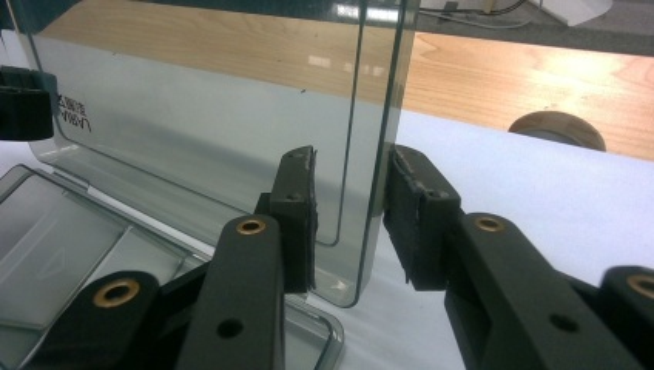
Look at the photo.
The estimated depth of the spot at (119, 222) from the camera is 19 cm.
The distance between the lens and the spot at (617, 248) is 14 cm.
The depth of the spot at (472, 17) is 130 cm.
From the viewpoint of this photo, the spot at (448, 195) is 8 cm away.
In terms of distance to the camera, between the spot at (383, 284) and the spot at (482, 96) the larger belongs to the spot at (482, 96).
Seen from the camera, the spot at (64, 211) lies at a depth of 16 cm.
